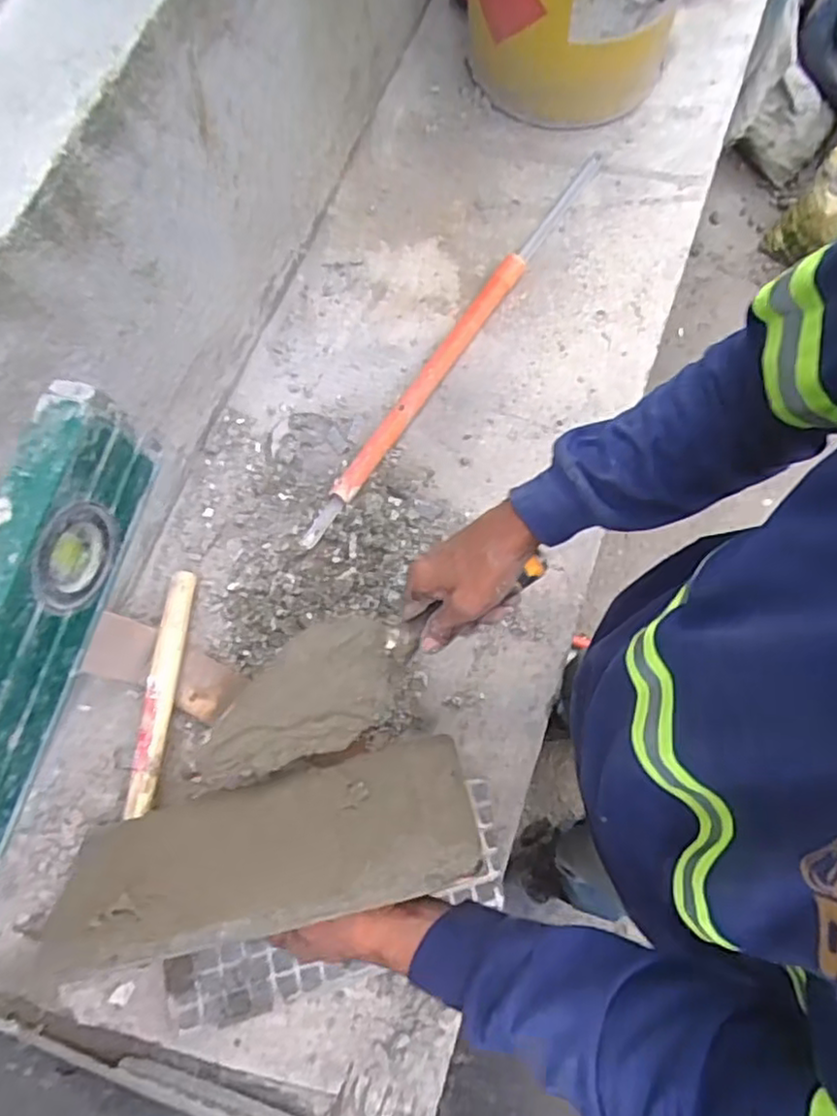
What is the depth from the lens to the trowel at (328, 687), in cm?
57.1
